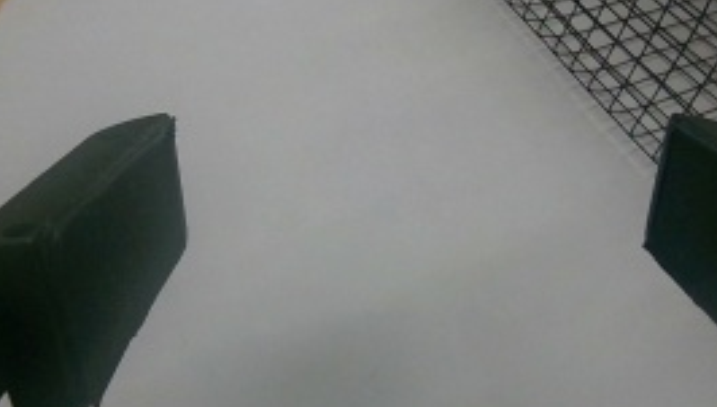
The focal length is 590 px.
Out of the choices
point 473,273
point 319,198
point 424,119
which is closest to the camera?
point 473,273

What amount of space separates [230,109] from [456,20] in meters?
0.117

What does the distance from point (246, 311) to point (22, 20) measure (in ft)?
0.678

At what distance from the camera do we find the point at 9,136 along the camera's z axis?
23.9 cm

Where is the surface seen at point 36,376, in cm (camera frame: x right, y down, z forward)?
(-3.6, 1.9, 6.8)

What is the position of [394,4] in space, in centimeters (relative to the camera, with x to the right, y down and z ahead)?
(1.8, -10.0, 28.6)

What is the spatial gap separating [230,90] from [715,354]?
202mm

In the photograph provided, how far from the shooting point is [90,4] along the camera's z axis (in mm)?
295

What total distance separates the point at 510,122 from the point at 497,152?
18 millimetres

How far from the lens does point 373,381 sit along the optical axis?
0.567 ft

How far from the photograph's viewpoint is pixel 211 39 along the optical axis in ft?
0.898

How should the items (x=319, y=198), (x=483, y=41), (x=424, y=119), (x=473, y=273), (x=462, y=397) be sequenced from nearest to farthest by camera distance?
(x=462, y=397) → (x=473, y=273) → (x=319, y=198) → (x=424, y=119) → (x=483, y=41)

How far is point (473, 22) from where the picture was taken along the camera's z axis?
0.899 ft

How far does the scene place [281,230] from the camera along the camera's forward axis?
0.206 meters

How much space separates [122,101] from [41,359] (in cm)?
20.2

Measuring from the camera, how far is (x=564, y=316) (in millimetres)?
182

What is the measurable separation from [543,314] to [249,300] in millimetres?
93

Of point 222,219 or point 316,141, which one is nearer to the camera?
point 222,219

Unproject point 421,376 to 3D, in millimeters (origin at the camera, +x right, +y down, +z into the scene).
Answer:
(19, 50, 173)

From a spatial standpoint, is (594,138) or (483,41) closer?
(594,138)

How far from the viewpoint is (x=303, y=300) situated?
0.622 feet

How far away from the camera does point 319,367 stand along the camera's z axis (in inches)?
6.93

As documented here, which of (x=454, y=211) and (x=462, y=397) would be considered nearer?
(x=462, y=397)
